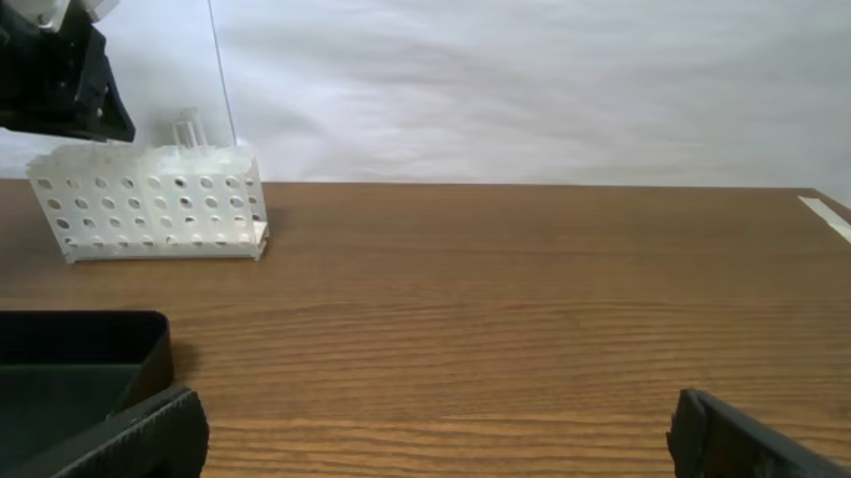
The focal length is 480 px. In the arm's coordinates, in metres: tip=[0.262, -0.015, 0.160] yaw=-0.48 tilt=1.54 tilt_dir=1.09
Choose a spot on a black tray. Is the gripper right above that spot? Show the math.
Black tray: at (66, 366)
Spot straight below the gripper: below the image
Gap right in the image ≈ -0.257 m
Gap up in the image ≈ 0.179 m
Image right, in the arm's axes = (cos(yaw), sin(yaw)) = (cos(-0.48), sin(-0.48)) = (0.887, -0.462)
Image up, in the arm's axes = (-sin(yaw), cos(yaw)) = (0.462, 0.887)
Move = gap right × image right + gap up × image up = -0.257 × (0.887, -0.462) + 0.179 × (0.462, 0.887) = (-0.145, 0.278) m
Target = tip + move = (0.262, -0.015) + (-0.145, 0.278) = (0.117, 0.263) m
Length of the move = √((-0.145)² + 0.278²) = 0.314 m
Lined up (within 0.02 m)? 0.314 ≥ 0.02, so no
